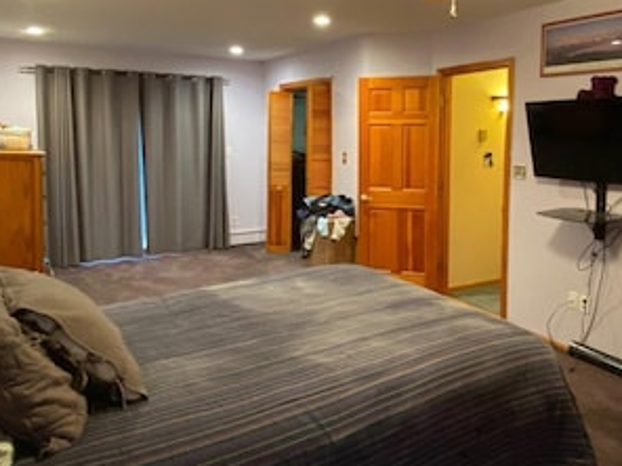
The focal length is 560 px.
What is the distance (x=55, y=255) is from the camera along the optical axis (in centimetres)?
620

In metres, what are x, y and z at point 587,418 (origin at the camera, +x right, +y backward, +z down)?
(1.47, -2.91, 0.96)

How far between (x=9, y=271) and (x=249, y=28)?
3.33 m

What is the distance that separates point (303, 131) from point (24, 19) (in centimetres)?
329

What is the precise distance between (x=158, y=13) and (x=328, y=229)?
7.82ft

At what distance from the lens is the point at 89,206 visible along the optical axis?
6269 millimetres

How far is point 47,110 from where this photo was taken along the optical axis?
594 cm

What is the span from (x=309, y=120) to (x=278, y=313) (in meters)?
3.86

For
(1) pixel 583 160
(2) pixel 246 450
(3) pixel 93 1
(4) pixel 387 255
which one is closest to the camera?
(2) pixel 246 450

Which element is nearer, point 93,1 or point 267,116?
point 93,1

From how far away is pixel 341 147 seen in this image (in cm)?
559

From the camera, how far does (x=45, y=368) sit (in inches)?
62.1

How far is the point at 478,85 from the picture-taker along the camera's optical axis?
5.04 meters

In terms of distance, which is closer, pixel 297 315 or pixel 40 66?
pixel 297 315

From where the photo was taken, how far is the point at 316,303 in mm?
2663

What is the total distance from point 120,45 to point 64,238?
6.87 feet

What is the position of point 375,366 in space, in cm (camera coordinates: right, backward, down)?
(23, -195, 44)

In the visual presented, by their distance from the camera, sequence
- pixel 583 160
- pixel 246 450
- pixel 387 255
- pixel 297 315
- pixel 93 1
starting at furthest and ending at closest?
1. pixel 387 255
2. pixel 93 1
3. pixel 583 160
4. pixel 297 315
5. pixel 246 450

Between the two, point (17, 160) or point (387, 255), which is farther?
point (387, 255)

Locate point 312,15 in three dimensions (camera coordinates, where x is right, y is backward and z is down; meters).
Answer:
(0.03, -4.16, -1.68)

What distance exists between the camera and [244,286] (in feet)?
9.79

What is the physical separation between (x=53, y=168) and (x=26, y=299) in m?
4.68

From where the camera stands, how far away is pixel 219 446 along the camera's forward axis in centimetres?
159
